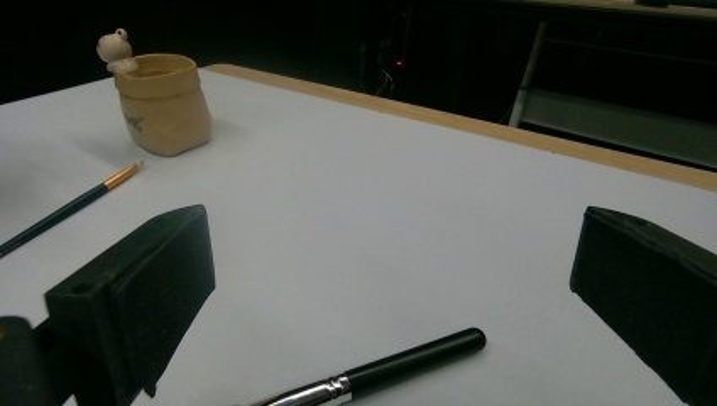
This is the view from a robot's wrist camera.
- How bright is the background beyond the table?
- Very dark, mostly in shadow.
- depth from camera for the pot located at (163, 104)
Report lengths in centimeters.
- Around 32.0 cm.
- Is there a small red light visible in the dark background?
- Yes, a tiny red light is glowing in the dark area behind the table.
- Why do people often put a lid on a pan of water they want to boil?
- The lid traps heat, so the water boils sooner.
- i need the depth for the makeup brush located at (381, 373)
Report lengths in centimeters.
- Around 16.3 cm.
- Exceeds 20 cm in width: the pot located at (163, 104)? Answer yes or no.
- No.
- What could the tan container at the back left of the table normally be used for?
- It could be used to hold small items such as pens or a little plant.
